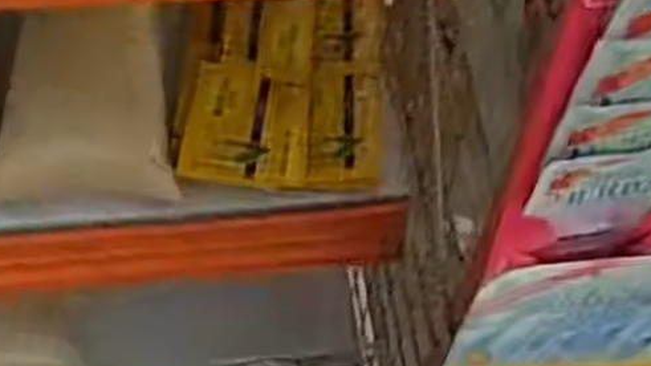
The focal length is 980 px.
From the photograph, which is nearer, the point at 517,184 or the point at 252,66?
the point at 517,184

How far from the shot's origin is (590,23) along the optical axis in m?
0.264

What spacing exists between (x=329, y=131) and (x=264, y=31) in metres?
0.074

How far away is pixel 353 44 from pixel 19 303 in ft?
0.884

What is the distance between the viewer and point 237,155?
0.488 metres

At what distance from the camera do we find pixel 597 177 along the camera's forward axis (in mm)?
311

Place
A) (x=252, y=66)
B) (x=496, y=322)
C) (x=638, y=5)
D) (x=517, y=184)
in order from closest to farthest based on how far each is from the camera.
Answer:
1. (x=638, y=5)
2. (x=517, y=184)
3. (x=496, y=322)
4. (x=252, y=66)

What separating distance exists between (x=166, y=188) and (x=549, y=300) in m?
0.200

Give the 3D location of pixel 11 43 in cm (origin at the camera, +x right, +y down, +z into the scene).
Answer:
(-15.9, -7.1, 49.6)

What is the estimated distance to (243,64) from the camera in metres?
0.528

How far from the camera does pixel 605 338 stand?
0.406 meters

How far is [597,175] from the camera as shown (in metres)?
0.310

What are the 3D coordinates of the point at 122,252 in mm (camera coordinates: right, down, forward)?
(-105, 36, 503)

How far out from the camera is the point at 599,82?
275mm

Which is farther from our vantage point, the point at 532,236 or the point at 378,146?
the point at 378,146

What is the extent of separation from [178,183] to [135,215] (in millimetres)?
27

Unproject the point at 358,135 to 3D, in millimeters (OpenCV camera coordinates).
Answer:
(17, -25, 518)

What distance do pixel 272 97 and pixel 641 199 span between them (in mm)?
235

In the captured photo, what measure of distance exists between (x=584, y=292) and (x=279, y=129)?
192 millimetres

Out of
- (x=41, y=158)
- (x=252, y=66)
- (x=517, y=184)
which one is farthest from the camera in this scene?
(x=252, y=66)

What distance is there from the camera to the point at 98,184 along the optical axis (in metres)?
0.481

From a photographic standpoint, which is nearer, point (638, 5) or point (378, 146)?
point (638, 5)

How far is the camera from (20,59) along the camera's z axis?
495 millimetres
